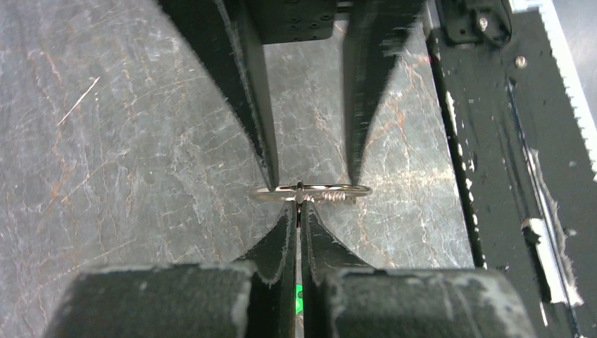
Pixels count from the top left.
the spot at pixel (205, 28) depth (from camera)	3.8 inches.
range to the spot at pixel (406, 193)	11.2 inches.
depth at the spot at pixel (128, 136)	12.7 inches.
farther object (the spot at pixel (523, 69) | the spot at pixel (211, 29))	The spot at pixel (523, 69).
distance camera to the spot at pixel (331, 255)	3.3 inches.
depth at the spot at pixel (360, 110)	4.9 inches.
